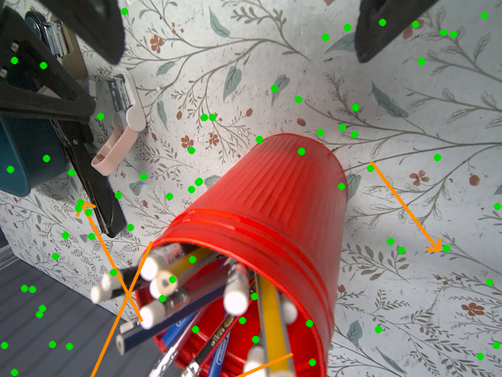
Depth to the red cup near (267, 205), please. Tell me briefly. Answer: 11.4 cm, roughly.
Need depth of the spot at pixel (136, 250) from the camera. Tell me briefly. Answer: Around 39.5 cm.
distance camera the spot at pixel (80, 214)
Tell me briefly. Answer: Close to 41.9 cm.
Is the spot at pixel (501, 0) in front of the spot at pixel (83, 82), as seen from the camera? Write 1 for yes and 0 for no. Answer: 1
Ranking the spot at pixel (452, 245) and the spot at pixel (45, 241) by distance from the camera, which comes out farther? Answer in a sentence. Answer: The spot at pixel (45, 241) is deeper.
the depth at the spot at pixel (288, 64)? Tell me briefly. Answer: Roughly 19.3 cm from the viewpoint.
